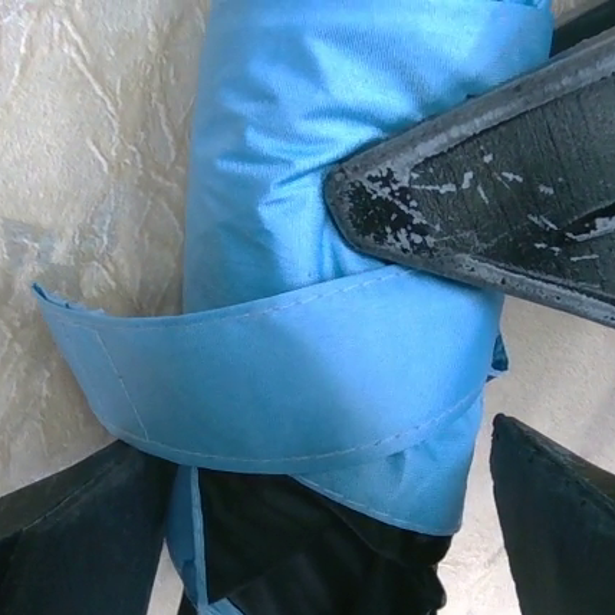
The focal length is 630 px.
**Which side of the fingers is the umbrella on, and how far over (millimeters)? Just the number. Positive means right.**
-5

